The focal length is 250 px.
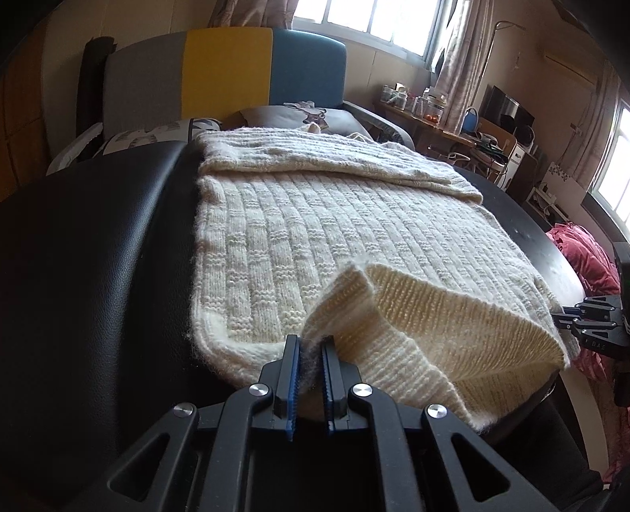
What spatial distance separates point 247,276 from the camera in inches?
6.29

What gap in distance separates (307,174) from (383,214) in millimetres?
108

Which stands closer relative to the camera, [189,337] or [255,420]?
[255,420]

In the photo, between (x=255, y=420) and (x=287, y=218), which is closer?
(x=255, y=420)

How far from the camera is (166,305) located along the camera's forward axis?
14.6 cm

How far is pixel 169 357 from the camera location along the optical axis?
121mm

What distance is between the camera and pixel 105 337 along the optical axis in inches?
4.59

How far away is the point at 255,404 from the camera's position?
6.6cm

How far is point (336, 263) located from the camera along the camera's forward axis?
184mm

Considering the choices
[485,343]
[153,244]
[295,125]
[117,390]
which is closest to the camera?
[117,390]

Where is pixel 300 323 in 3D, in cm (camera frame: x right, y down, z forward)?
(-0.9, 4.0, 14.3)

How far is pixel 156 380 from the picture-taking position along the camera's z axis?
10.8cm

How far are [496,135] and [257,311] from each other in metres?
2.526

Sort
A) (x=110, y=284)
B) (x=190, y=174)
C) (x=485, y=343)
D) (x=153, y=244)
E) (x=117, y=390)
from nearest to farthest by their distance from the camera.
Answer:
1. (x=117, y=390)
2. (x=485, y=343)
3. (x=110, y=284)
4. (x=153, y=244)
5. (x=190, y=174)

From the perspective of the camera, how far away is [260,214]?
0.210 metres

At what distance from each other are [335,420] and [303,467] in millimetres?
66

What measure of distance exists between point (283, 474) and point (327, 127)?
1.015m

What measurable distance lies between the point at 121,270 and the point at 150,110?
997mm

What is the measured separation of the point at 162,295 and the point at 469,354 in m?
0.216

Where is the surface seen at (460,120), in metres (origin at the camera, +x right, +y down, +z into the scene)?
(1.084, -1.041, 1.395)

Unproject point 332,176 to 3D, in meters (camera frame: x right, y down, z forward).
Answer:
(0.023, -0.104, 0.306)

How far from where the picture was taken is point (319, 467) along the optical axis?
0.309ft

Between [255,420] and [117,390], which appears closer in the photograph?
[255,420]
